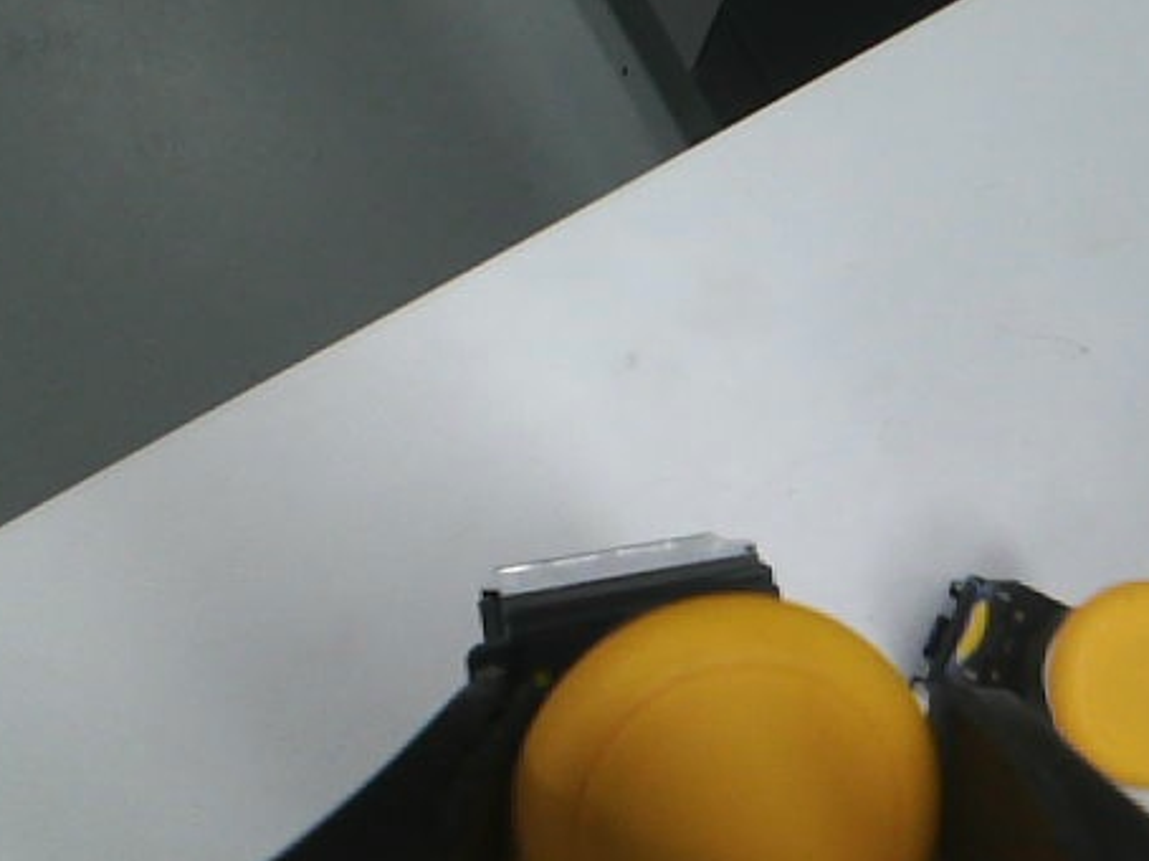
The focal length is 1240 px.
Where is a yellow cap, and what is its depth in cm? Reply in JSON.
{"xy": [727, 771], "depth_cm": 10.4}
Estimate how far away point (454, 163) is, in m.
1.016
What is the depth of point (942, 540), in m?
0.295
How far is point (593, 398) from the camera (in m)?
0.280
